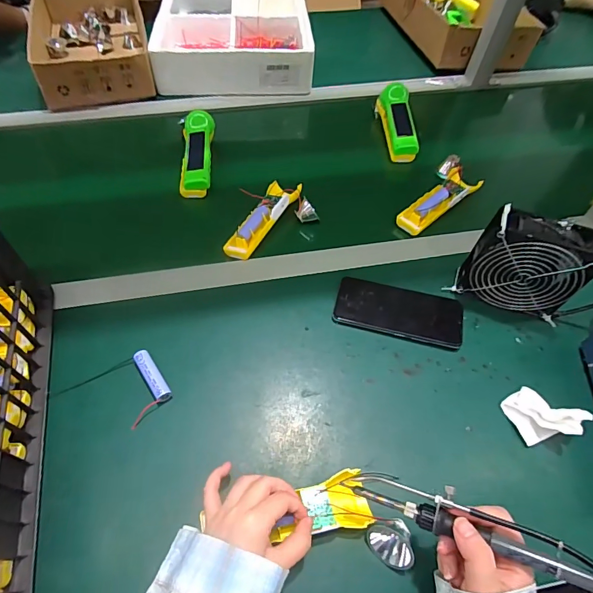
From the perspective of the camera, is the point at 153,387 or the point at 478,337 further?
the point at 478,337

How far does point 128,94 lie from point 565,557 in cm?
92.0

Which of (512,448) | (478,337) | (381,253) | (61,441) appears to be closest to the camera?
(61,441)

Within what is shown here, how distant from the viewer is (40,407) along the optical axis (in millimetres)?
405

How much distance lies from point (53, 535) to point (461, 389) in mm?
463

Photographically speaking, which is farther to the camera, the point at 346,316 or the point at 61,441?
the point at 346,316

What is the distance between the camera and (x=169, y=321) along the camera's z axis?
48.5 centimetres

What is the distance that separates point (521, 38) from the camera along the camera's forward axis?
90.8cm

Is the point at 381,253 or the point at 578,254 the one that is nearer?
the point at 578,254

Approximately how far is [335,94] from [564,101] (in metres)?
0.976

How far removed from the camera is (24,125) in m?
0.758

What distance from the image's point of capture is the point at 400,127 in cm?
74.5

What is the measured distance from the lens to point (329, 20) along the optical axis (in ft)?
3.592

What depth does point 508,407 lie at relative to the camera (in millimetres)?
447

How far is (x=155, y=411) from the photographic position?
0.420 metres

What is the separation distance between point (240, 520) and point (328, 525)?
93mm

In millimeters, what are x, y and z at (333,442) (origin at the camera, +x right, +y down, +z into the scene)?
(40, 164, 419)

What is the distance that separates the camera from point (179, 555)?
1.029ft

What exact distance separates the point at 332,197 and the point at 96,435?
0.558 m

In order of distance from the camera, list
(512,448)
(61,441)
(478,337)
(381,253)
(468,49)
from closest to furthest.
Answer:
(61,441) → (512,448) → (478,337) → (381,253) → (468,49)

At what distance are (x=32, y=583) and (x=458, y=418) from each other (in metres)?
0.459

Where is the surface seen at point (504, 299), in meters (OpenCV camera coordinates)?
(0.263, 0.009, 0.518)

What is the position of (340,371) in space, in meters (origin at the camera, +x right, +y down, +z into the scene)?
(0.052, 0.093, 0.466)
